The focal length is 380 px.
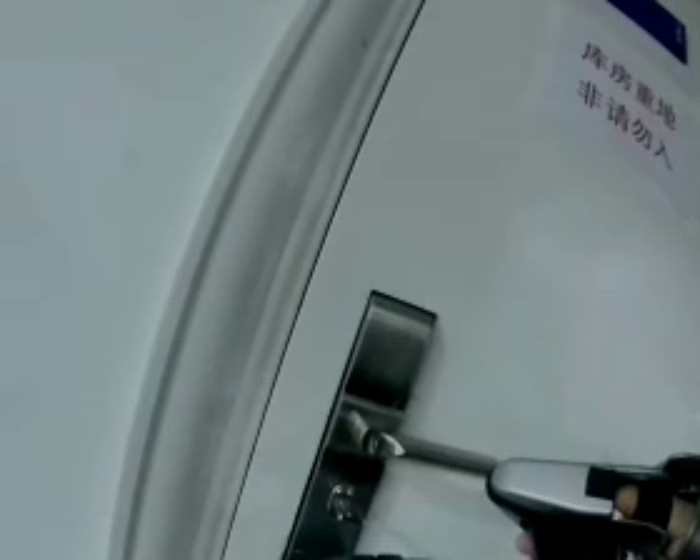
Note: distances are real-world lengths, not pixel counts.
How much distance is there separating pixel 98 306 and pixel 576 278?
497mm

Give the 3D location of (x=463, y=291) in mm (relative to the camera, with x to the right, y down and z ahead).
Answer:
(116, 9, 379)

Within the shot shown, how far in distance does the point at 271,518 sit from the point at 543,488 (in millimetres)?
267

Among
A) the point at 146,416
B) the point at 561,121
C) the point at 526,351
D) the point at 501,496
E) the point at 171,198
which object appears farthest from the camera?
the point at 561,121

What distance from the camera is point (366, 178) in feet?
1.25

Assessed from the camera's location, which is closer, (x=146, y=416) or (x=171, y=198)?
(x=146, y=416)

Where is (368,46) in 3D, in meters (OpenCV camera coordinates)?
(0.018, -0.253, 0.396)

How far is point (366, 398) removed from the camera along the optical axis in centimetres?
34.0

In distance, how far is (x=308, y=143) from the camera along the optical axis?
0.36 metres

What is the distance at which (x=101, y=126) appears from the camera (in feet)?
1.12

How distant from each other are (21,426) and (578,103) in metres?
0.72

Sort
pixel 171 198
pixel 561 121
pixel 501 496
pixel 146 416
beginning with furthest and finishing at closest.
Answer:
1. pixel 561 121
2. pixel 171 198
3. pixel 146 416
4. pixel 501 496

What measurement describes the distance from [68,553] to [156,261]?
1.015 feet

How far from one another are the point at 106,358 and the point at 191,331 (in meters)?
0.09

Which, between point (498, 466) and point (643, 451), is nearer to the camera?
point (498, 466)

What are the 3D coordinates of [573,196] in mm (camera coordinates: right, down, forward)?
(260, -109, 415)

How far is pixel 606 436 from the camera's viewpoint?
14.99 inches

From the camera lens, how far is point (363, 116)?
390 mm

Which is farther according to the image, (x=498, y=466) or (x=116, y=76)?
(x=116, y=76)

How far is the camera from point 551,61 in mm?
441

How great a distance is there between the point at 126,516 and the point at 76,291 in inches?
8.48

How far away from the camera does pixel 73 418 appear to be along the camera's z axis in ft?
0.95

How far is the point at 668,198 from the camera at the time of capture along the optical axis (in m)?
0.44
